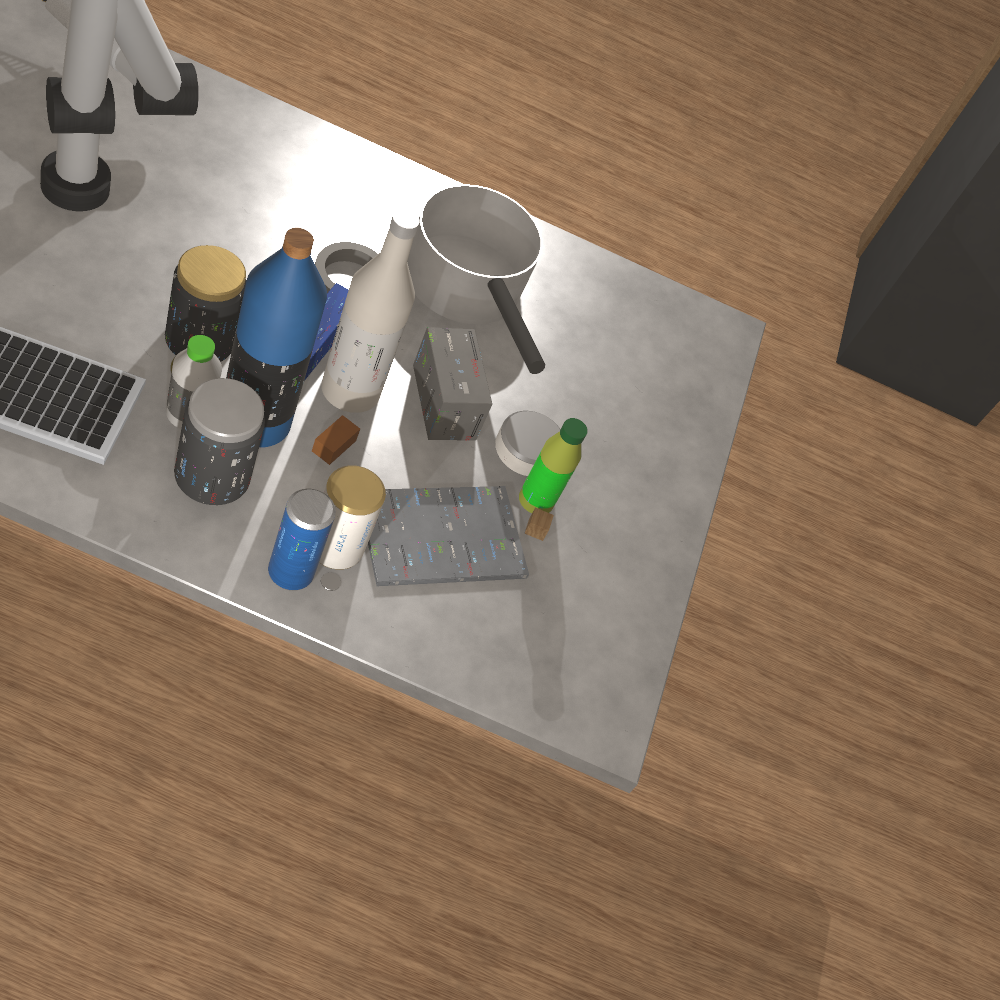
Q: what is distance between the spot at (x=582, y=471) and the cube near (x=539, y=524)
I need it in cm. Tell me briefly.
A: About 13 cm, straight-line.
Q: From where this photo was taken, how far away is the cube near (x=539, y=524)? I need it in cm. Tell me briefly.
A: The camera is 170 cm from the cube near (x=539, y=524).
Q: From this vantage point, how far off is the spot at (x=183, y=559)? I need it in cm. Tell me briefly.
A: Somewhere near 156 cm.
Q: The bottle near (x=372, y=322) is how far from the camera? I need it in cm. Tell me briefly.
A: About 161 cm.
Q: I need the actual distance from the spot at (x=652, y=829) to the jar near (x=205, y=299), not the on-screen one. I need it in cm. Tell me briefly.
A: My estimate is 116 cm.
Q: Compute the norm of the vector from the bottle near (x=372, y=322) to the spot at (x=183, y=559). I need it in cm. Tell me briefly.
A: 34 cm or so.
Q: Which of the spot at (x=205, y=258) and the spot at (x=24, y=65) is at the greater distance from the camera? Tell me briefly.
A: It's the spot at (x=24, y=65).
